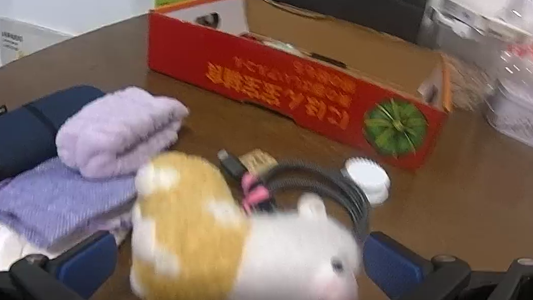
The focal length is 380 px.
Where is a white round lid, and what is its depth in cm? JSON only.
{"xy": [367, 178], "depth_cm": 28.7}
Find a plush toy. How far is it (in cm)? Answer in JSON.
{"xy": [240, 247], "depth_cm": 16.5}
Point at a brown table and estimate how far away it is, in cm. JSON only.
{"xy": [469, 226], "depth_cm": 27.8}
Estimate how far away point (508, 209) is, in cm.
30.5
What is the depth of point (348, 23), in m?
0.51
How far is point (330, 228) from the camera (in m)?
0.19
